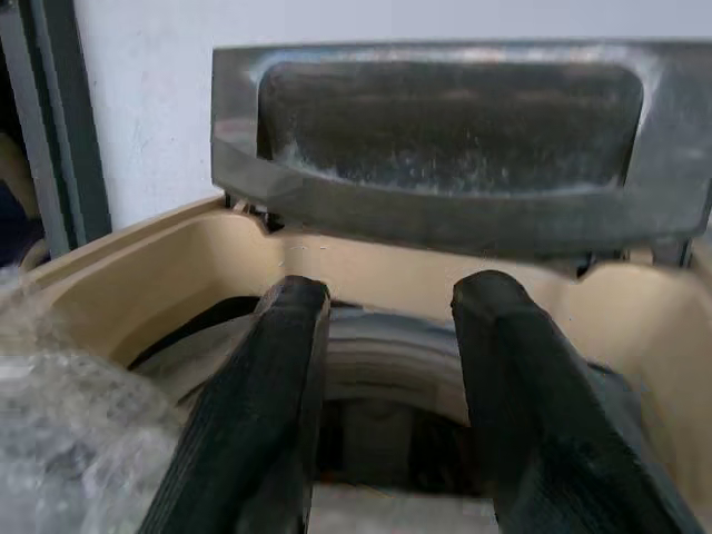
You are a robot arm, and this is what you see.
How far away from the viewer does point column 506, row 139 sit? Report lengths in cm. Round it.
Close to 38 cm.
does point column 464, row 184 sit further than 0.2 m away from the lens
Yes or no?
yes
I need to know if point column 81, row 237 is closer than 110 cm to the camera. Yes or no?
yes
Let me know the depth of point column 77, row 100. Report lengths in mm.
That's 691 mm.
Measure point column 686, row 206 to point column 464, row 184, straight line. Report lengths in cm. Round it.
Around 17 cm, point to point.
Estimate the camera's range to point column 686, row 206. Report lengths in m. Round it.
Maybe 0.33 m.
